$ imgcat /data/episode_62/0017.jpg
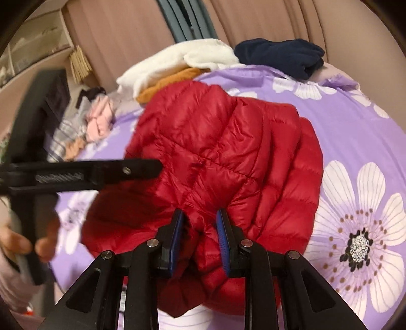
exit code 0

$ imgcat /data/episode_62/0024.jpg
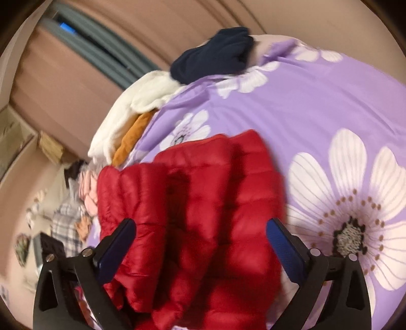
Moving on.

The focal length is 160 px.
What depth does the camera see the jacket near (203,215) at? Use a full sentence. The jacket near (203,215) sits 5.7 inches from the camera.
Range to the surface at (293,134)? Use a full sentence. Measured from the camera, the surface at (293,134) is 7.8 inches away.
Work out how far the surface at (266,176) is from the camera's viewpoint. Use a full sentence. In camera coordinates, the surface at (266,176) has a depth of 6.1 inches.
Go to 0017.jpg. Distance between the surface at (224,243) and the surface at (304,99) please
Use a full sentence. Measured point to point, the surface at (224,243) and the surface at (304,99) are 16.0 inches apart.
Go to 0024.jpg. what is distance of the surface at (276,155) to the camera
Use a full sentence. Seen from the camera, the surface at (276,155) lies at a depth of 8.0 inches.
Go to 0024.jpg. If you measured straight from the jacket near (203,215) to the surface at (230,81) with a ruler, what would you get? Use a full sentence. The estimated distance from the surface at (230,81) to the jacket near (203,215) is 16.0 inches.
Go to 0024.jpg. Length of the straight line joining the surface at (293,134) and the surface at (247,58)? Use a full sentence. A string stretched from the surface at (293,134) to the surface at (247,58) would measure 12.7 inches.
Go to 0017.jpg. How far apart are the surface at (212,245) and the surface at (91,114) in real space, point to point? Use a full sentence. A straight line from the surface at (212,245) to the surface at (91,114) would be 34.8 inches long.
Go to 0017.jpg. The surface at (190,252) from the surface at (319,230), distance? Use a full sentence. In the real scene, the surface at (190,252) and the surface at (319,230) are separated by 5.2 inches, point to point.
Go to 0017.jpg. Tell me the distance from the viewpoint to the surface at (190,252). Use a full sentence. The camera sees the surface at (190,252) at a depth of 4.0 inches.
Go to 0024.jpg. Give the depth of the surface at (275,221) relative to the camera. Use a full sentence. The surface at (275,221) sits 3.7 inches from the camera.
